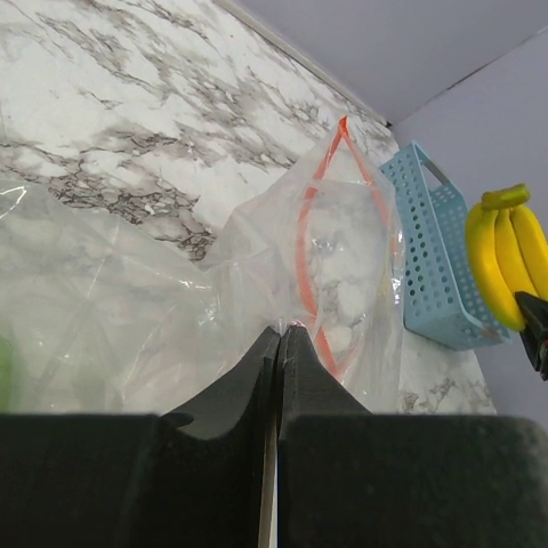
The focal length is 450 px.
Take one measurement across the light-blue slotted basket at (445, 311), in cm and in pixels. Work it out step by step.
True size ≈ 31.4 cm
Edges: (398, 153), (464, 349)
Size in pixels = √((464 - 398)² + (349 - 153)²) = 207 px
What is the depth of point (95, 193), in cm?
29.0
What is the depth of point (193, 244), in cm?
34.3
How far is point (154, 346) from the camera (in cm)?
25.6
